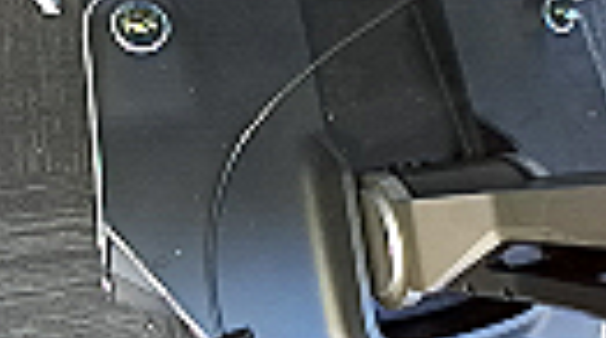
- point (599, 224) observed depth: 0.201 metres
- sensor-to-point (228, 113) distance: 0.424 metres
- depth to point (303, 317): 0.392 metres
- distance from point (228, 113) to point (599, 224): 0.325 metres
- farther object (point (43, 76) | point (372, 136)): Point (43, 76)
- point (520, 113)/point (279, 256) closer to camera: Point (279, 256)
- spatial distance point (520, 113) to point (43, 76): 0.691 metres
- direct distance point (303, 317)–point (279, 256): 0.060 metres
